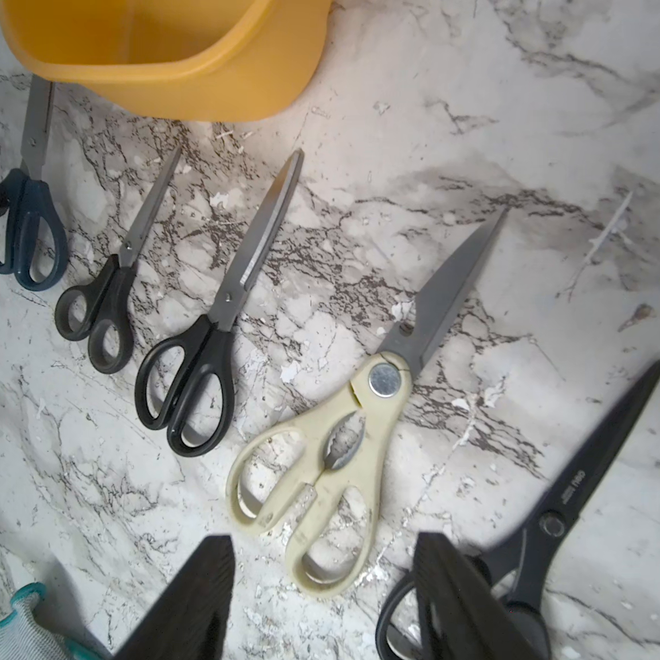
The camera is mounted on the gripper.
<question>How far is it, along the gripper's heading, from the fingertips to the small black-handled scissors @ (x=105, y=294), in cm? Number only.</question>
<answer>16.2</answer>
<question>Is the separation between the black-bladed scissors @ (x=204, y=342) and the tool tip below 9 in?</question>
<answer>Yep</answer>
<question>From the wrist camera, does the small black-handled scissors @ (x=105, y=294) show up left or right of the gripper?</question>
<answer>left</answer>
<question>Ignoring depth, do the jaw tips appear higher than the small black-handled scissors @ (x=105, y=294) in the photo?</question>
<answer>Nope</answer>
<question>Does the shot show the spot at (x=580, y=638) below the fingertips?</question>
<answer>Yep</answer>
